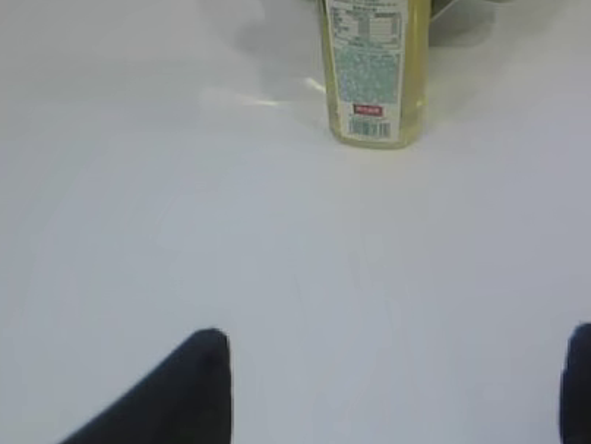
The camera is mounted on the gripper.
Q: in the gripper's frame, how should the end effector translate to align with the bottle in m? Digits only. Count left and up as positive. [+0.007, +0.022]
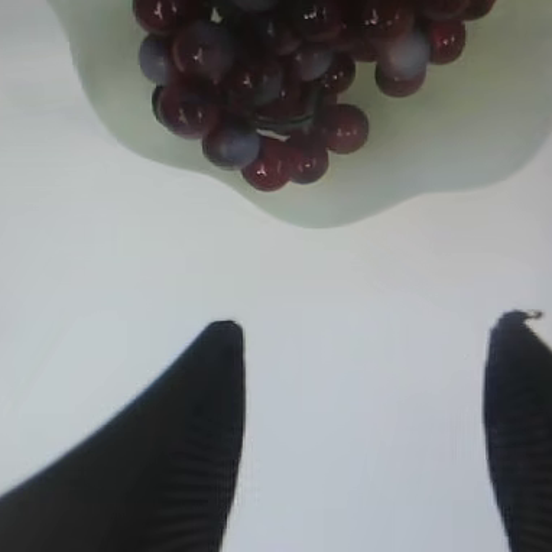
Q: in the gripper's frame, how should the end effector translate to align with the pale green plate located at (541, 77) in m? Digits only. Positive means left and up. [-0.067, +0.013]
